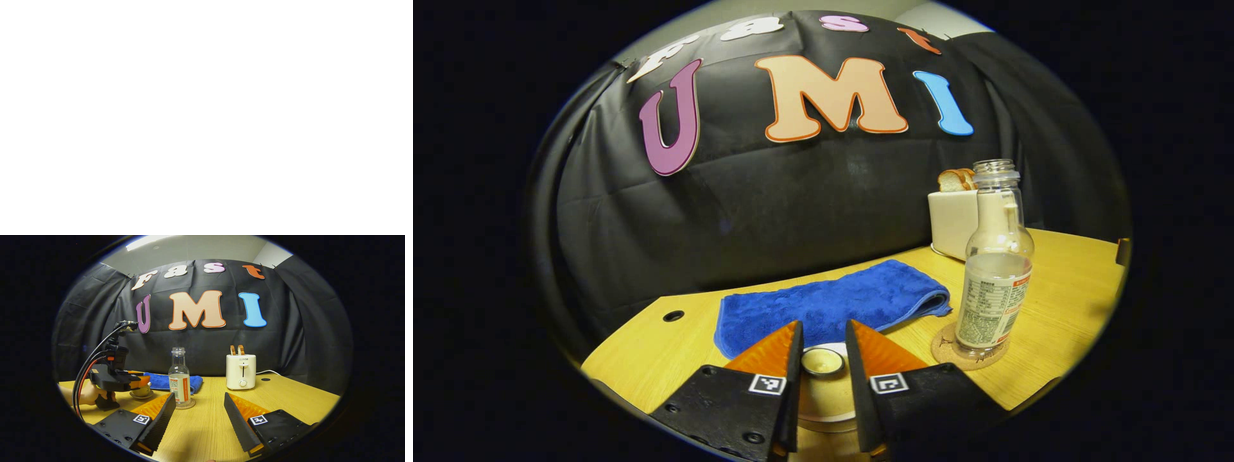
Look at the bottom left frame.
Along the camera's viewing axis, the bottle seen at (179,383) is 26.8 cm out.
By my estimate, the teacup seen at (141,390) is 28.0 cm from the camera.
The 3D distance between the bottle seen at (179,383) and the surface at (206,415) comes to 13.6 cm.
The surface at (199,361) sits 66.5 cm from the camera.
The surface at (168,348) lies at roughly 67.4 cm from the camera.
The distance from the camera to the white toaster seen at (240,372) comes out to 39.2 cm.
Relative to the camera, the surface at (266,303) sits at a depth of 56.7 cm.
